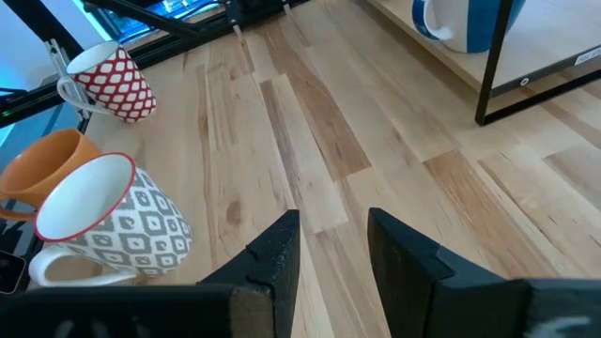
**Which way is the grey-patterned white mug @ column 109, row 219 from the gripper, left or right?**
left

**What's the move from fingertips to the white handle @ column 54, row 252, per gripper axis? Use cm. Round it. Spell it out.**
twenty centimetres to the left, eight centimetres down, nine centimetres forward

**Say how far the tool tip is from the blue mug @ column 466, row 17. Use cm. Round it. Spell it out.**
twenty-seven centimetres

